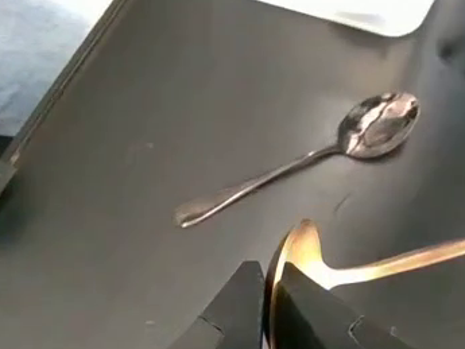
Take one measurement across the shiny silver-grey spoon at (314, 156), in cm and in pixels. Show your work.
Actual size ≈ 17.0 cm
Endpoints: (178, 225), (418, 105)
Size in the image = √((418 - 178)² + (225 - 105)²) = 268 px
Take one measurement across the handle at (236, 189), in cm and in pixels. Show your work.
Actual size ≈ 10.8 cm
Endpoints: (175, 221), (318, 149)
Size in the image = √((318 - 175)² + (221 - 149)²) = 160 px
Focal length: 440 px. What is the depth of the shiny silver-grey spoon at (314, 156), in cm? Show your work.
Depth = focal length · actual size / size in the image = 440 · 17.0 / 268 = 27.9 cm
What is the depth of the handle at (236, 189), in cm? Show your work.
Depth = focal length · actual size / size in the image = 440 · 10.8 / 160 = 29.7 cm
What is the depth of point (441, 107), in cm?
29.9
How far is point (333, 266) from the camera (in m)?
0.268
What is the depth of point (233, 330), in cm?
7.0
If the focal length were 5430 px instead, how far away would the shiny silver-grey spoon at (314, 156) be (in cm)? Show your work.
Depth = focal length · actual size / size in the image = 5430 · 17.0 / 268 = 344.4 cm
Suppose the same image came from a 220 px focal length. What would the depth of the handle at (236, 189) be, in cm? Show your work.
Depth = focal length · actual size / size in the image = 220 · 10.8 / 160 = 14.8 cm
